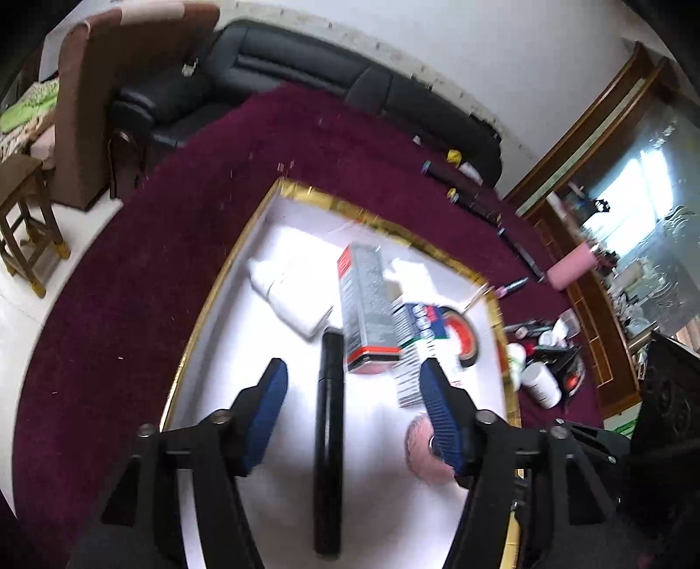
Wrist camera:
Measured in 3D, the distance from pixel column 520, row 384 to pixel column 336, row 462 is 24.8 cm.
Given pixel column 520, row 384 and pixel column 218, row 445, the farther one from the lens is pixel column 520, row 384.
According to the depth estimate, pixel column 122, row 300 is 11.5 cm from the camera.
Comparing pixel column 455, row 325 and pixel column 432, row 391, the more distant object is pixel column 455, row 325.
